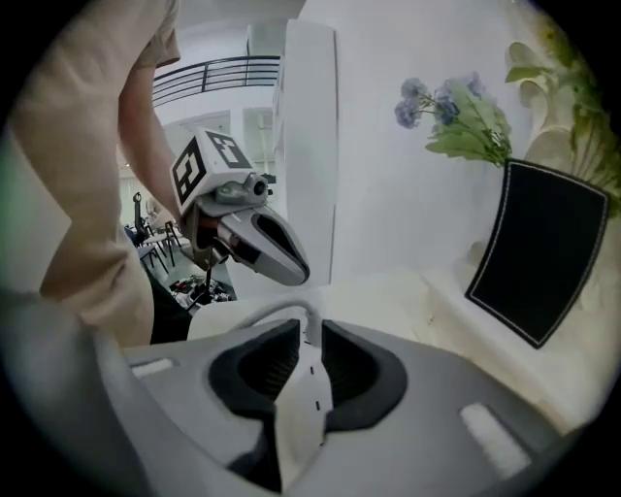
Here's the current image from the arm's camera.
- Okay, pixel (187, 276) versus pixel (373, 143): which one's closer to the camera? Format: JSON
- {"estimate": "pixel (373, 143)"}
- the depth at pixel (205, 198) (inches)? Format: JSON
- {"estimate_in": 5.1}
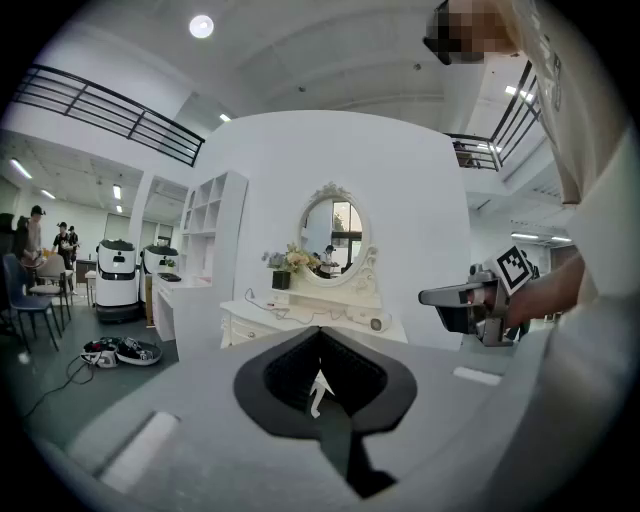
- Okay, the hair dryer at (378, 322) versus pixel (309, 242): which one's closer to the camera? Format: JSON
- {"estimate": "hair dryer at (378, 322)"}
- the depth at pixel (422, 159) (inches)? Format: JSON
- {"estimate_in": 33.4}
